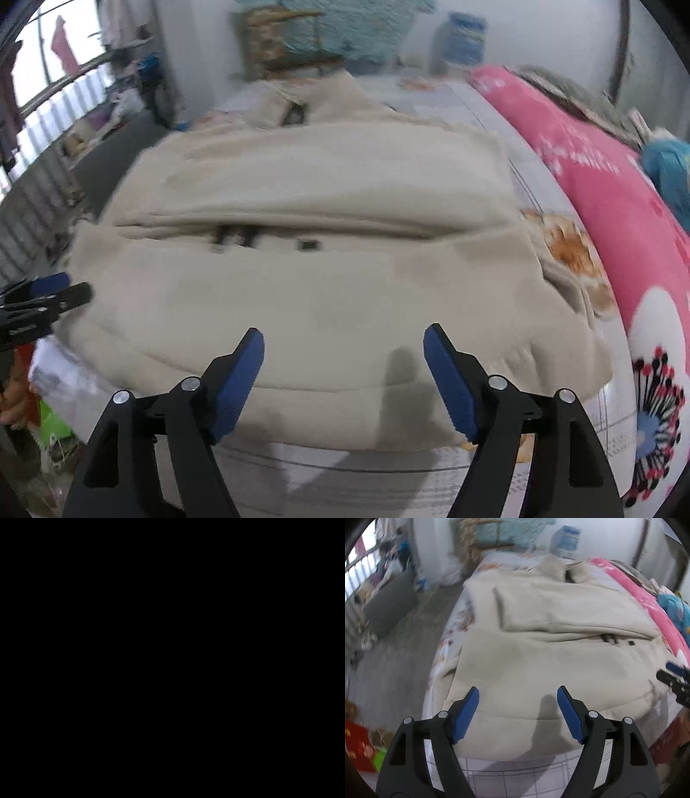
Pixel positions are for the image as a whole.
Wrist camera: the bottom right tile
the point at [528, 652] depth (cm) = 14.9
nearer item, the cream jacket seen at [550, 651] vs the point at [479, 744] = point at [479, 744]
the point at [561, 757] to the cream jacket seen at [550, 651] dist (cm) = 12.2
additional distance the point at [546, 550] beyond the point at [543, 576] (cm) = 116.9
